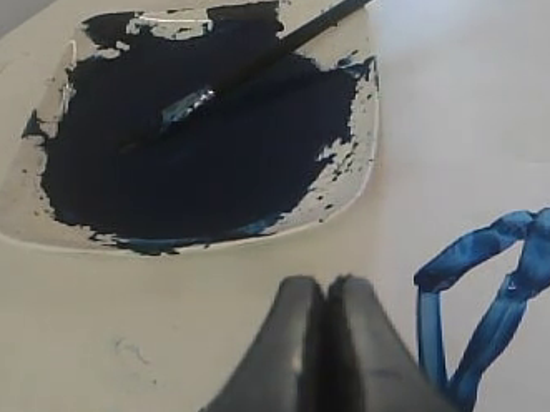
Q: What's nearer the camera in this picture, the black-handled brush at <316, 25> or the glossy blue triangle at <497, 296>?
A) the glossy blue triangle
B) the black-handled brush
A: A) the glossy blue triangle
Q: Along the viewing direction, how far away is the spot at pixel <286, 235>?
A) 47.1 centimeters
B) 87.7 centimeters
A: A) 47.1 centimeters
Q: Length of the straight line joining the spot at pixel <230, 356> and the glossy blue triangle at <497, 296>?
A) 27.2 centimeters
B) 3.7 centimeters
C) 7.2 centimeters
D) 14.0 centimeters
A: D) 14.0 centimeters
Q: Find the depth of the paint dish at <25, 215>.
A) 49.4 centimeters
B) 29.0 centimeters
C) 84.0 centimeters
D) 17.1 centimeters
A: A) 49.4 centimeters
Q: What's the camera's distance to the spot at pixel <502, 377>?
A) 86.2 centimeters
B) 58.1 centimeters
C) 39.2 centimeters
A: C) 39.2 centimeters
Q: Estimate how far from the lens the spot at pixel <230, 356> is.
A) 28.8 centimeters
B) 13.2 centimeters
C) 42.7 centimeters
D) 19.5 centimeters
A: C) 42.7 centimeters
